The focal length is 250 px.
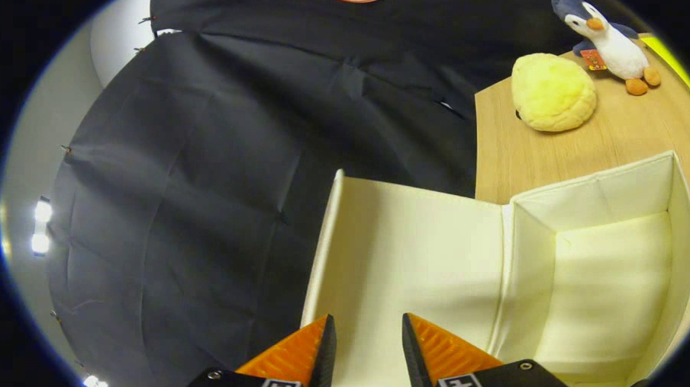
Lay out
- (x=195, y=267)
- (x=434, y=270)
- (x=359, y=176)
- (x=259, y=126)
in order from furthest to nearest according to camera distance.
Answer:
(x=359, y=176)
(x=259, y=126)
(x=195, y=267)
(x=434, y=270)

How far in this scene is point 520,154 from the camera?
39.1 cm

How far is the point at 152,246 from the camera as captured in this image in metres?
0.527

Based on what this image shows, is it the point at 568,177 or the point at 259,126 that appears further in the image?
the point at 259,126

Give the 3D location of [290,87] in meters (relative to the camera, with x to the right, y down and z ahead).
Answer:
(-0.179, -0.396, 0.729)

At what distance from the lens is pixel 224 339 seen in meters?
0.537

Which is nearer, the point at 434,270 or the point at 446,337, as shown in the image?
the point at 446,337

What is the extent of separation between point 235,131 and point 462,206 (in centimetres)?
64.4

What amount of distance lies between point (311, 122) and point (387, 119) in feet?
0.806

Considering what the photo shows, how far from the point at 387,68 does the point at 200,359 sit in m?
1.217

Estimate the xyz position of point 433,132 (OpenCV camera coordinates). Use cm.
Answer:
(30.6, -25.3, 81.5)

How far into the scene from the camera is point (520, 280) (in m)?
0.193

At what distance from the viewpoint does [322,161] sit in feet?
2.378

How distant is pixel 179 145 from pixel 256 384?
0.739 meters

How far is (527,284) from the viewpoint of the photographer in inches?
7.70

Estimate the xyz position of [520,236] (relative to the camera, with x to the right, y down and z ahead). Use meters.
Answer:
(0.180, 0.047, 0.208)

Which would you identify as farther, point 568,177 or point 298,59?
point 298,59

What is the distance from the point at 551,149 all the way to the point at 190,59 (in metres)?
1.049

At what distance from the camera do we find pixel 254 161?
0.659 meters

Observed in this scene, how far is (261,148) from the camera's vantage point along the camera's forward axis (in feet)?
2.193

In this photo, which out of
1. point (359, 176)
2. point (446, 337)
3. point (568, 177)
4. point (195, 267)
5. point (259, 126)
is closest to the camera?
point (446, 337)

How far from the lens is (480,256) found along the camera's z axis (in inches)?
8.13

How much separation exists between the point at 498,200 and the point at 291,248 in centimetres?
52.8
